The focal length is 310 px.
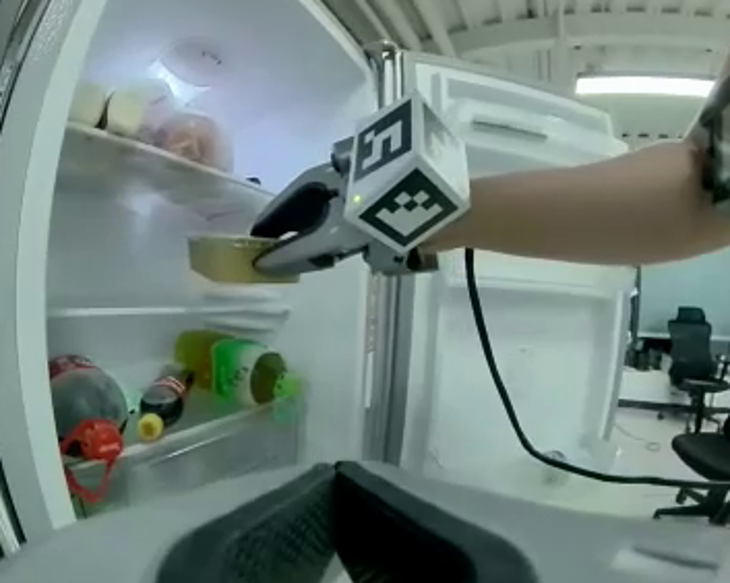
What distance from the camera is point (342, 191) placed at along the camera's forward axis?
10.18 inches

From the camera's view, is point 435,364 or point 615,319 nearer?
point 435,364

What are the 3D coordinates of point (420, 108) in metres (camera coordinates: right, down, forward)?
(0.037, -0.117, 0.186)

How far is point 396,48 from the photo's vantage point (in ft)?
1.594

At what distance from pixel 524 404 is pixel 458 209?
1.471ft

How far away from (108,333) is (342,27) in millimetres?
671

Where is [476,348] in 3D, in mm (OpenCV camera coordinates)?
(183, 91, 492)

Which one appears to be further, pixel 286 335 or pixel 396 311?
pixel 286 335

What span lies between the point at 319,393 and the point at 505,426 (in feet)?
1.103

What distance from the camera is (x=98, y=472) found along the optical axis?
0.209 meters

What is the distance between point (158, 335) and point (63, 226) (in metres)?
0.279

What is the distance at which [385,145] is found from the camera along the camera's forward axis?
196mm

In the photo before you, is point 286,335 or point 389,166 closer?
point 389,166

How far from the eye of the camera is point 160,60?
387 mm

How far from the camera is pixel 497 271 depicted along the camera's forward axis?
1.593 ft

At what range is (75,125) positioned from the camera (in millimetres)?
232

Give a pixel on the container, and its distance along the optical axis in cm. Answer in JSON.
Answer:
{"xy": [226, 257], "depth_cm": 27.8}

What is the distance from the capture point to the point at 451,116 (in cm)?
44.2
